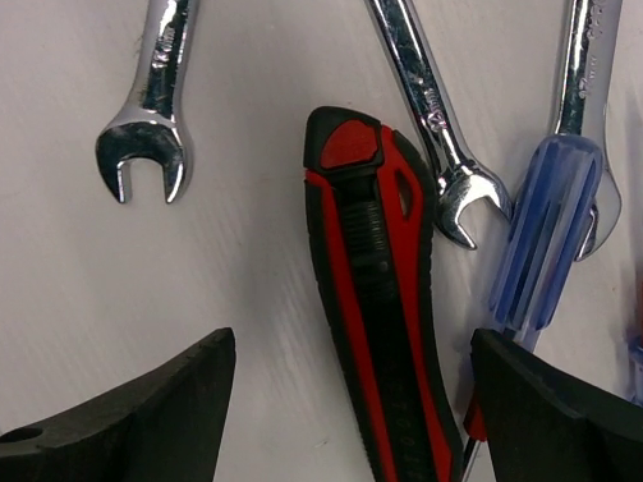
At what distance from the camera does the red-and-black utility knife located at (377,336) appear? 14.5 centimetres
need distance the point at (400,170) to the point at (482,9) 5.7 centimetres
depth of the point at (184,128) 15.9 centimetres
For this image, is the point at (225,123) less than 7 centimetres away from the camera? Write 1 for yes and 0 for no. 0
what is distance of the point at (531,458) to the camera 9.4 centimetres
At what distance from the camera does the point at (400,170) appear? 13.5 centimetres
